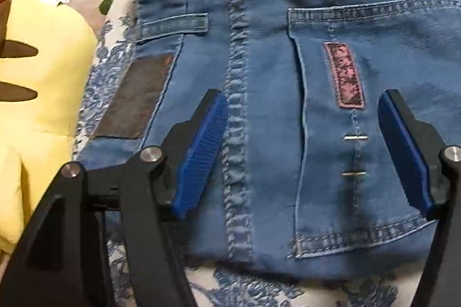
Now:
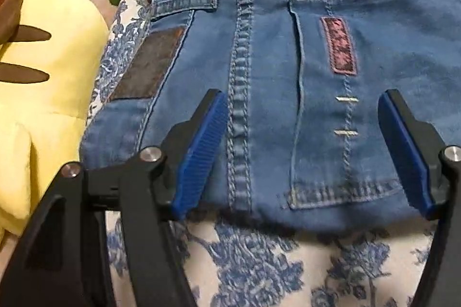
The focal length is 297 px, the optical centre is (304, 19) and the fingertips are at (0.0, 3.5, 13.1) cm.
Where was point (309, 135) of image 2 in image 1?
[314, 179]
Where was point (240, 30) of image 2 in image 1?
[234, 58]
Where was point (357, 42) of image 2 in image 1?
[363, 70]
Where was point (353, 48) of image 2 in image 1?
[360, 78]
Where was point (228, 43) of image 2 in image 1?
[221, 73]
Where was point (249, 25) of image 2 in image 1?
[244, 52]
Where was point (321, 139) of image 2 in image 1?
[327, 183]
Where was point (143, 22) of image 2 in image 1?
[129, 46]
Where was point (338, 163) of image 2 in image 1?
[346, 207]
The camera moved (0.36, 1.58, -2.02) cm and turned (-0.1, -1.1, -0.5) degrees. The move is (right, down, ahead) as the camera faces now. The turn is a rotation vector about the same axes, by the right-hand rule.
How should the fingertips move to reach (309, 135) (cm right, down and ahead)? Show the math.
Same point in image 1: (314, 179)
Lens distortion: too large to triangulate
Estimated depth ≈ 14.7 cm
Right of the camera ≈ 0.3 cm
Down from the camera ≈ 6.1 cm
From the fingertips = (right, down, depth) - fingertips = (0.3, 6.1, 14.7) - (0.0, 3.5, 13.1) = (0.3, 2.6, 1.6) cm
Between the fingers? no
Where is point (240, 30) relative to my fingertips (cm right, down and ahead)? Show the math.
Same point in image 1: (234, 58)
Lens distortion: small
With the camera's turn undone = (234, 58) rotated by (0.1, 1.1, 0.5) degrees = (240, 57)
Parallax in y = 57 - 30 = 27 px
Pixels from centre = 57 - 19 = 38 px
Depth = (focal length × move down - pixels from centre × move ahead) / parallax = (297 × 1.58 - 38 × (-2.02)) / 27 = (469.26 - (-76.76)) / 27 = 546.02 / 27 = 20.2 cm
Right of the camera = (x - centre x) × depth / focal length = (240 - 304) × 20.2 / 297 = -4.4 cm
Down from the camera = (y - centre y) × depth / focal length = (30 - 19) × 20.2 / 297 = 0.7 cm
From the fingertips = (right, down, depth) - fingertips = (-4.4, 0.7, 20.2) - (0.0, 3.5, 13.1) = (-4.4, -2.8, 7.1) cm
Between the fingers? no
